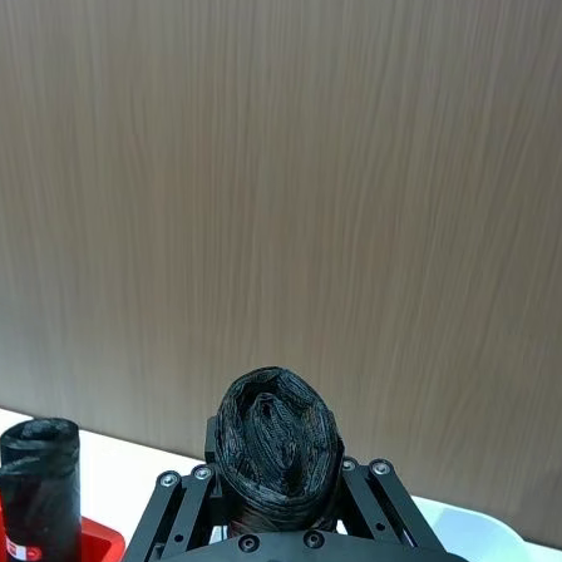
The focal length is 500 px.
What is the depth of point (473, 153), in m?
0.335
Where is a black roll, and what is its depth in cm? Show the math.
Pixel: (38, 481)
Endpoints: (1, 498), (80, 496)
Size in pixels = √((80 - 1)² + (498 - 496)²) = 79 px
Physical size ≈ 4.6 cm
Distance from the camera = focal length × physical size / size in pixels = 500 × 4.6 / 79 = 29.1 cm
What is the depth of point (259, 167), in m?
0.385
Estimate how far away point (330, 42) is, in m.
0.338
